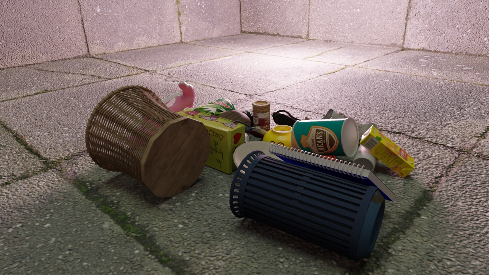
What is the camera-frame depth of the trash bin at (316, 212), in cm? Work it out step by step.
Edges: (232, 180), (380, 229)
Real size across the line of sight ≈ 28.3 cm
Size in pixels = sqrt((380 - 232)^2 + (229 - 180)^2) = 156 px
Focal length ≈ 350 px
Depth = focal length * real size / size in pixels = 350 * 28.3 / 156 = 63.5 cm
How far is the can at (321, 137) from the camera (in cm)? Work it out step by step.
Edges: (291, 137), (359, 137)
Real size across the line of sight ≈ 17.9 cm
Size in pixels = 359 - 291 = 68 px
Depth = focal length * real size / size in pixels = 350 * 17.9 / 68 = 92.1 cm
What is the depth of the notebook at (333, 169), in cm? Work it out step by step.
Edges: (268, 147), (394, 194)
Real size across the line of sight ≈ 26.8 cm
Size in pixels = sqrt((394 - 268)^2 + (194 - 147)^2) = 134 px
Depth = focal length * real size / size in pixels = 350 * 26.8 / 134 = 70.0 cm
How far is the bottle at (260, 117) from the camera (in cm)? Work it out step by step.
Edges: (264, 100), (263, 130)
Real size across the line of sight ≈ 9.3 cm
Size in pixels = sqrt((264 - 263)^2 + (130 - 100)^2) = 30 px
Depth = focal length * real size / size in pixels = 350 * 9.3 / 30 = 108.5 cm
